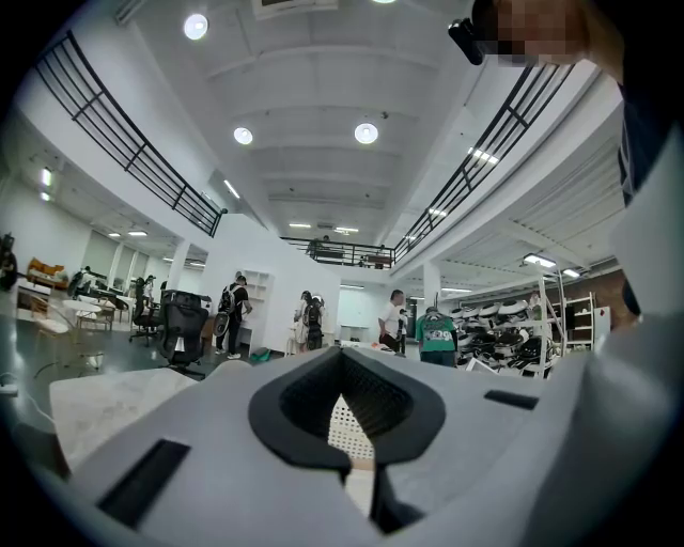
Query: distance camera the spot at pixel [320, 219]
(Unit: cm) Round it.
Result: about 820 centimeters
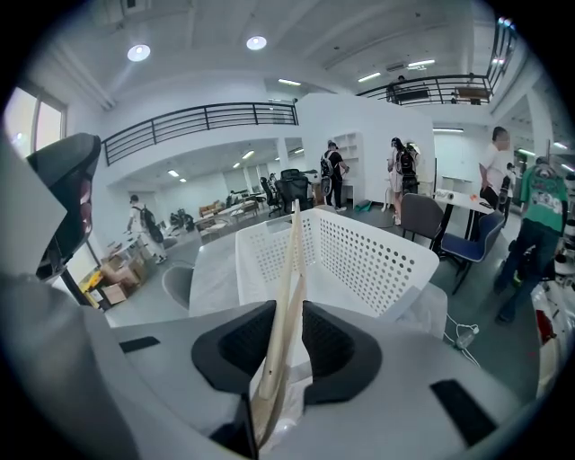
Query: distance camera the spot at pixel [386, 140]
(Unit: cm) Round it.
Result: about 225 centimeters
